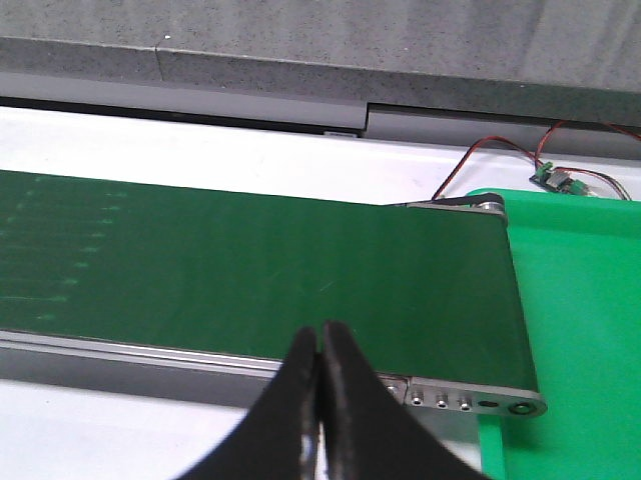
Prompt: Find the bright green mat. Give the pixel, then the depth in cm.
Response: <580, 321>, 40.8 cm

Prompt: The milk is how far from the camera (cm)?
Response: not in this picture

